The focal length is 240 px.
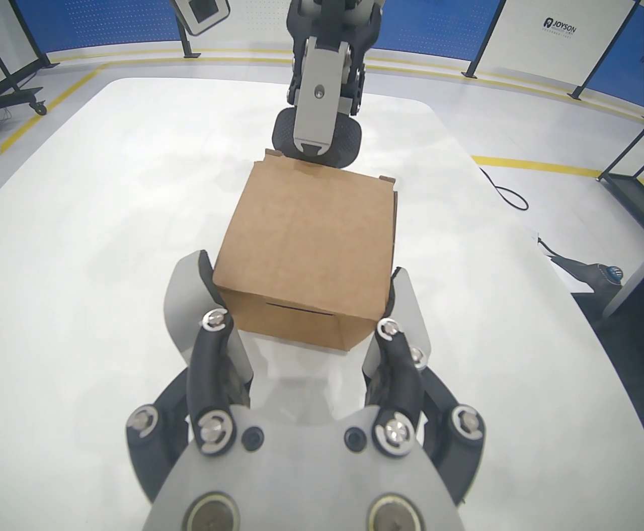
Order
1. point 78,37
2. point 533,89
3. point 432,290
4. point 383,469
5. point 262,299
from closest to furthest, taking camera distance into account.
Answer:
point 383,469, point 262,299, point 432,290, point 78,37, point 533,89

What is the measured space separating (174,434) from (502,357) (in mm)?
224

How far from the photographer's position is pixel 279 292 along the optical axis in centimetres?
10.0

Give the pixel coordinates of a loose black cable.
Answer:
(508, 196)

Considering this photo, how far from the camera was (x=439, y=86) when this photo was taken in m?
2.234

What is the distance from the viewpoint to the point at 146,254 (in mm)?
203

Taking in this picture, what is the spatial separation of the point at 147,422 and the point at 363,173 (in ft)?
1.025

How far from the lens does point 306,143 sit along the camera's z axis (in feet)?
0.445

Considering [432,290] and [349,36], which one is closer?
[349,36]

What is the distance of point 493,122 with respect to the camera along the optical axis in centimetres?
184.3

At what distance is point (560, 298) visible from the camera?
221 millimetres

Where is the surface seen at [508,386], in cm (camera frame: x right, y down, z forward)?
(14.9, 8.6, 16.9)

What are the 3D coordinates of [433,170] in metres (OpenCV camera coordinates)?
(0.174, -0.137, 0.327)

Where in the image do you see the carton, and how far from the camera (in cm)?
(309, 236), 11.5 cm

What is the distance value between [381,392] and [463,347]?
0.484 feet

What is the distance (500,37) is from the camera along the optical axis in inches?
88.74

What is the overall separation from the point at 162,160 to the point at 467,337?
1.199 ft

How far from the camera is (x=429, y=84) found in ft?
7.336

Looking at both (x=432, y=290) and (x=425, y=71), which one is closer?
(x=432, y=290)
